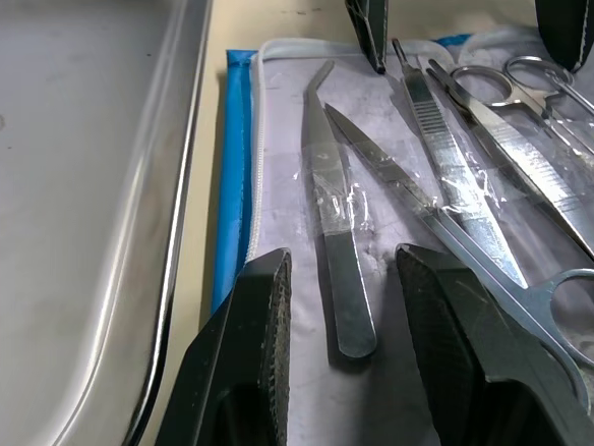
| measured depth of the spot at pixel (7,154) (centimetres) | 16.1 |
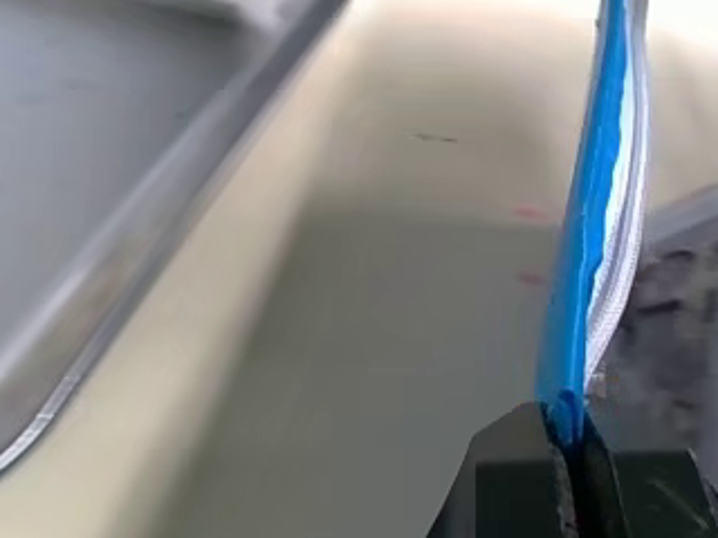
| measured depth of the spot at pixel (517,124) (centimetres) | 31.7 |
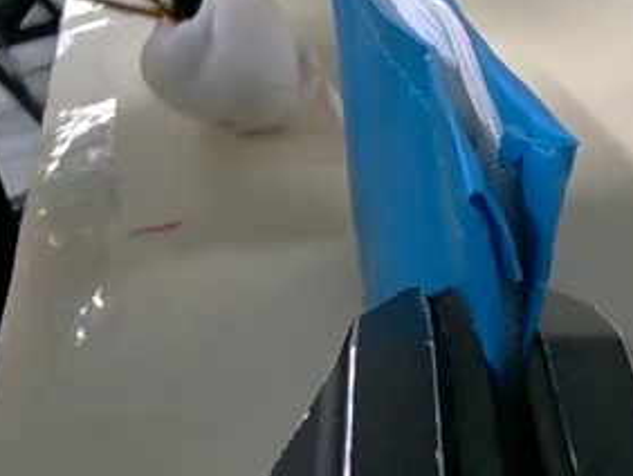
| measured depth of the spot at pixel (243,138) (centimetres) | 31.4 |
